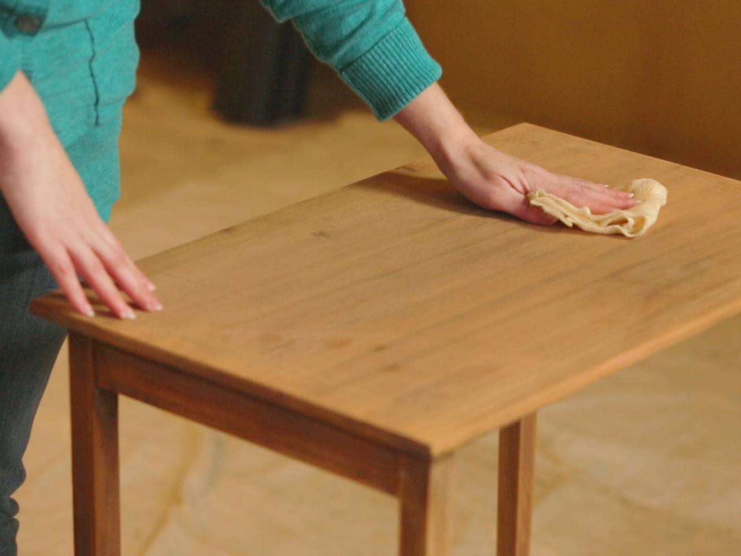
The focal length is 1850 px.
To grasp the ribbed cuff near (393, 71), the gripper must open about 0.08 m.
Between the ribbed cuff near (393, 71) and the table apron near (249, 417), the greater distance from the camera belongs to the ribbed cuff.
